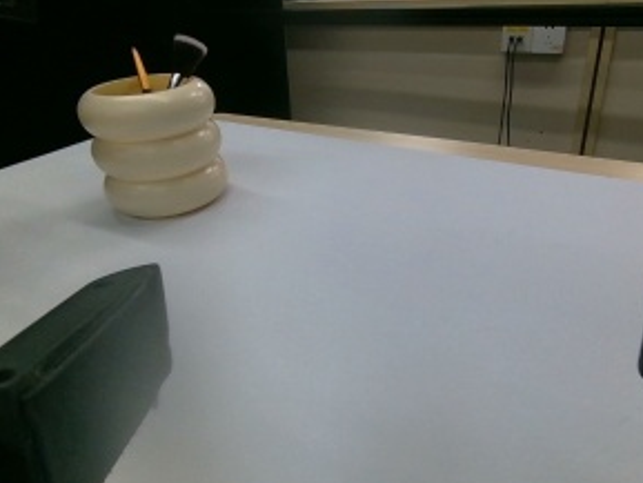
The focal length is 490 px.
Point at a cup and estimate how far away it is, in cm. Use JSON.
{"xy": [152, 130], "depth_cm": 35.4}
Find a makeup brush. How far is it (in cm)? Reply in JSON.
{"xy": [188, 47], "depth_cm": 38.9}
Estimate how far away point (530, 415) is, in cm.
20.8
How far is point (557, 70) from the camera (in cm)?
139.3
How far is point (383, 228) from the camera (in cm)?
36.2
